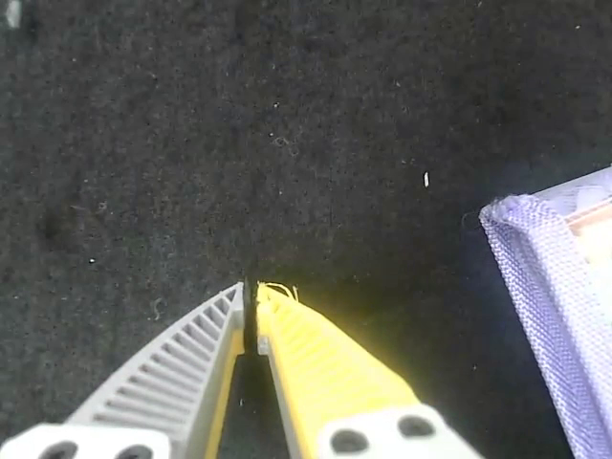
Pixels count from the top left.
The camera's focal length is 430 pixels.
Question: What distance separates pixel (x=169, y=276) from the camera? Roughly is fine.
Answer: Approximately 0.15 m.

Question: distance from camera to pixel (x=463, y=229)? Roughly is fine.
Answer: Approximately 0.15 m.

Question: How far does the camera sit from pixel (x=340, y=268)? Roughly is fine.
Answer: Approximately 0.15 m.

